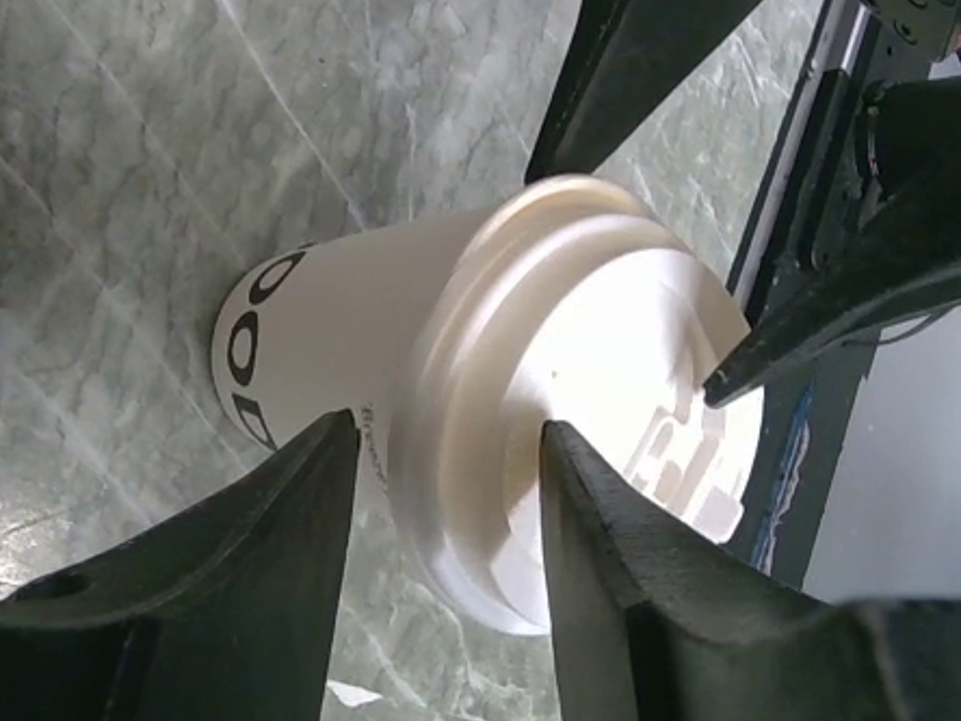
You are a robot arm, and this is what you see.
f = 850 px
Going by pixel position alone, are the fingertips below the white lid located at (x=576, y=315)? yes
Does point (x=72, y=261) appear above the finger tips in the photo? yes
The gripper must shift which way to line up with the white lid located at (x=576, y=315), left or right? right
